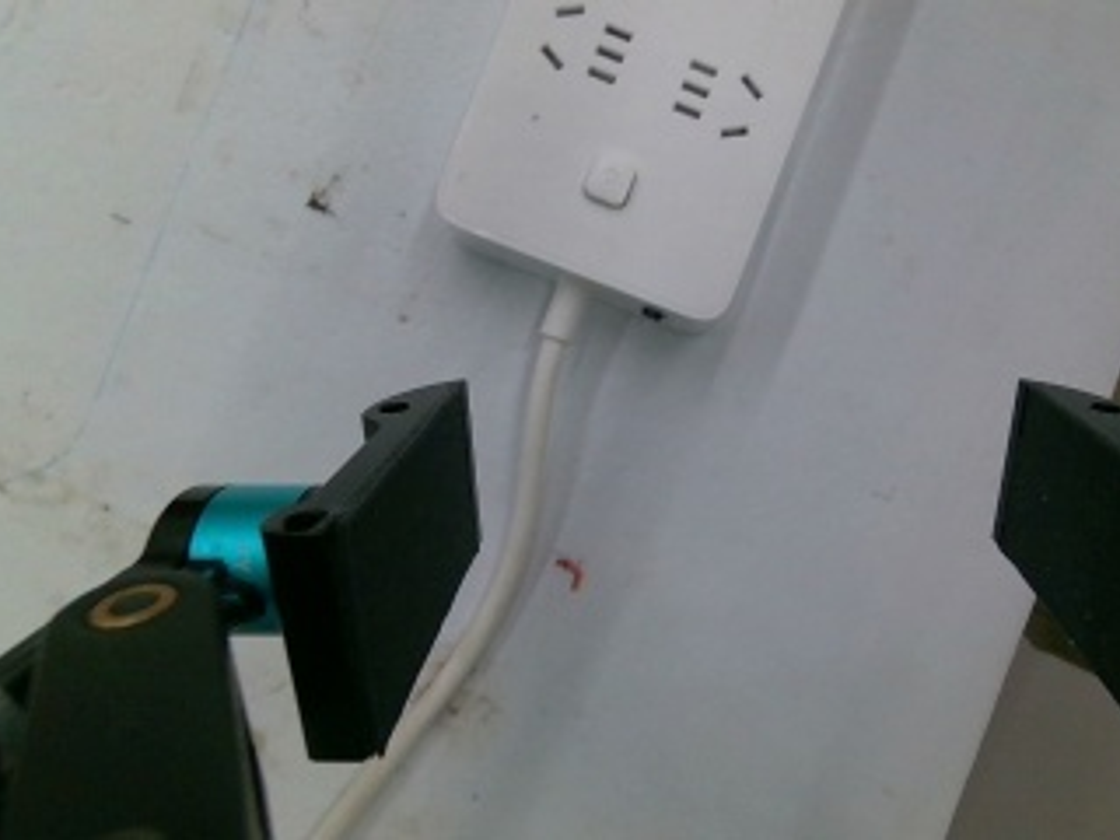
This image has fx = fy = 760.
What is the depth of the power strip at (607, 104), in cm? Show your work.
Actual span ≈ 8.3 cm
Opposite edges: (490, 60), (778, 168)
Span in the image = √((778 − 490)² + (168 − 60)²) = 308 px
Distance from the camera = focal length × actual span ÷ span in the image = 760 × 8.3 ÷ 308 = 20.5 cm
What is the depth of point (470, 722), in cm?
23.3
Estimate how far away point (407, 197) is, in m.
0.231
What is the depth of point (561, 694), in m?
0.235
